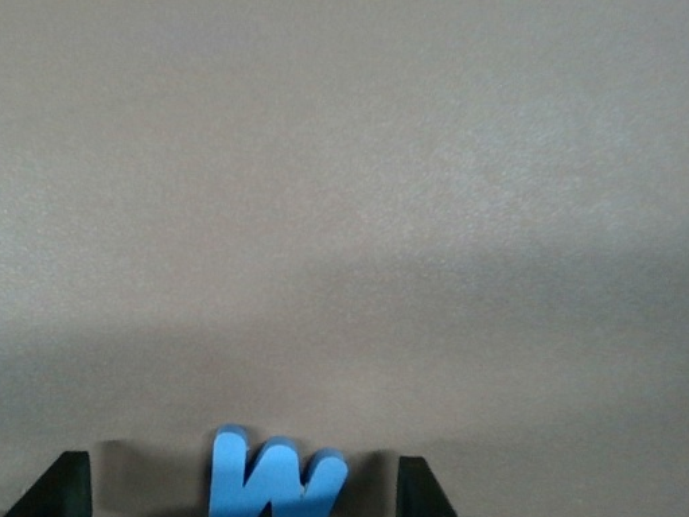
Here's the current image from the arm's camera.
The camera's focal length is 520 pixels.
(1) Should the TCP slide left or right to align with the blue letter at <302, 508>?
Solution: Right.
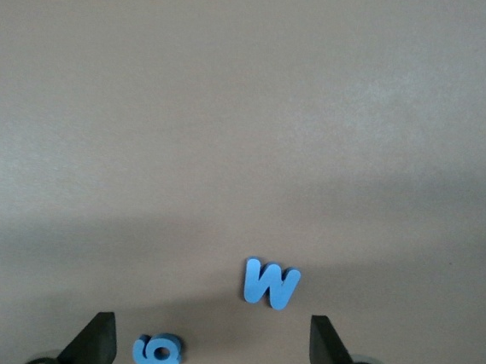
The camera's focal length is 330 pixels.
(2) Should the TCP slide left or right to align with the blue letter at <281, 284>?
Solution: Right.
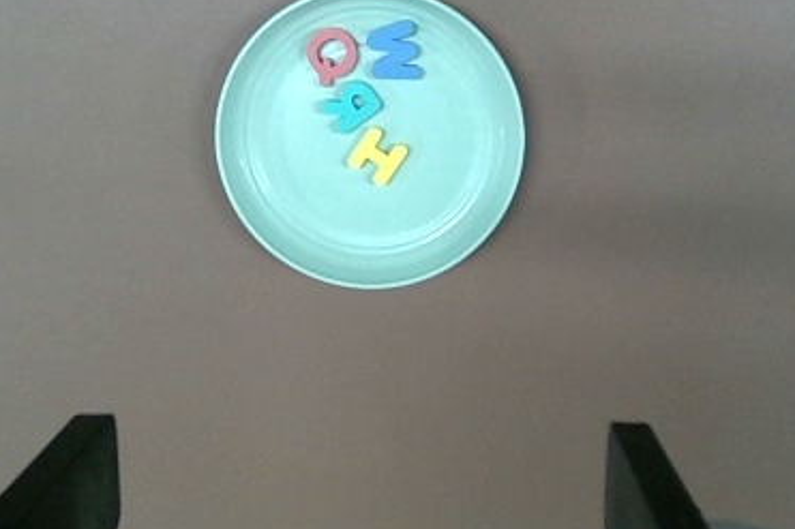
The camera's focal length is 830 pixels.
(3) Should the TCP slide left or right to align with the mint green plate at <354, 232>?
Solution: Left.
